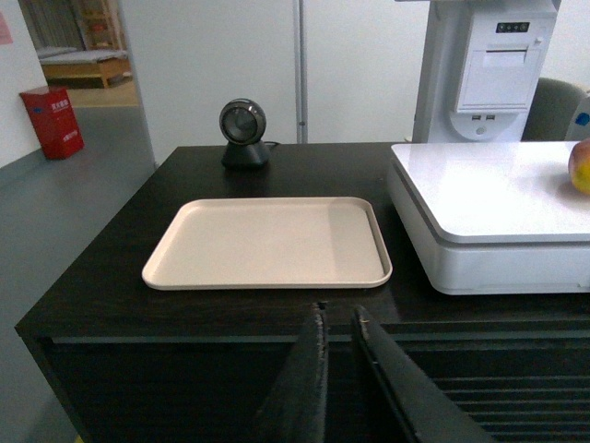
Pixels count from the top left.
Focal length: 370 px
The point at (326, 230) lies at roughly 21.2 inches from the camera.
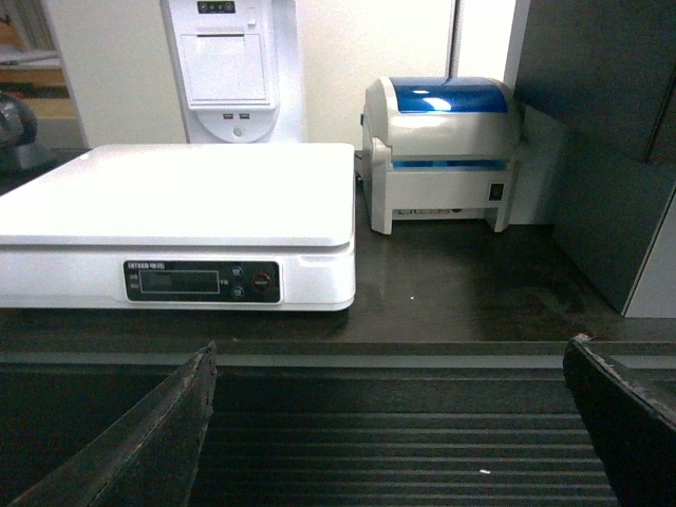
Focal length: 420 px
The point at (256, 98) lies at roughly 23.5 inches from the camera.
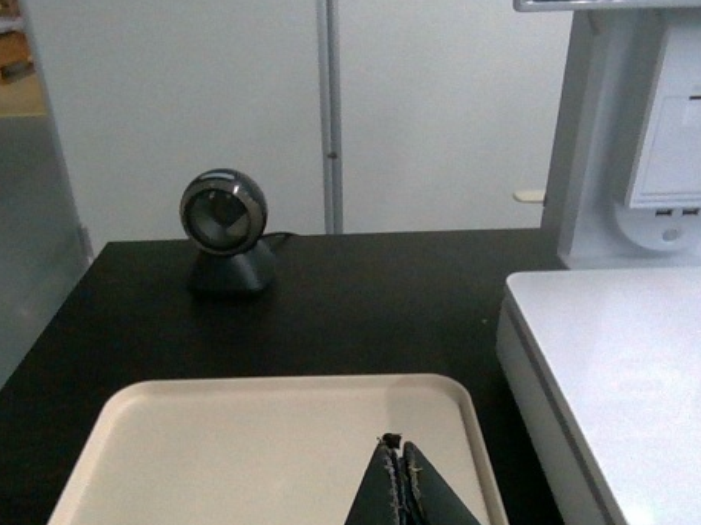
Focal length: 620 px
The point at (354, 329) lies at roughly 24.0 inches from the camera.
